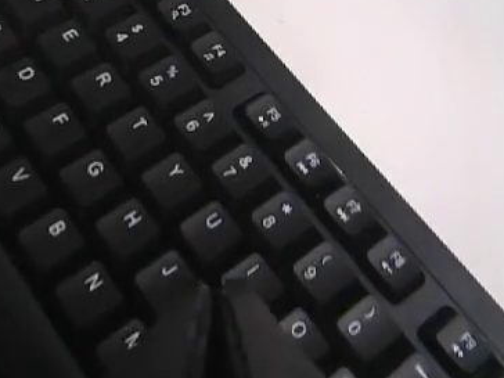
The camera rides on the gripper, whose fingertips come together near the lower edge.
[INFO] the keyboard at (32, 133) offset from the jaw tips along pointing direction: 9.3 centimetres
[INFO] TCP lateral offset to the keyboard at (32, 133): 5.1 centimetres left
